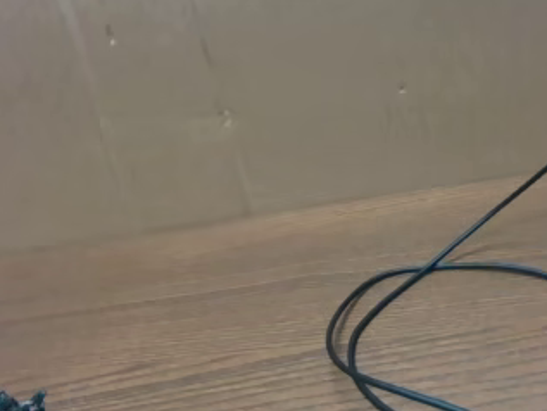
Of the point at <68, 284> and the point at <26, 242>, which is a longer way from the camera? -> The point at <26, 242> sits farther back.
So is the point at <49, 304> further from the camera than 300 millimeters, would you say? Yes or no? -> Yes.
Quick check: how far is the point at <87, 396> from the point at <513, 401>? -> Somewhere around 303 millimeters.
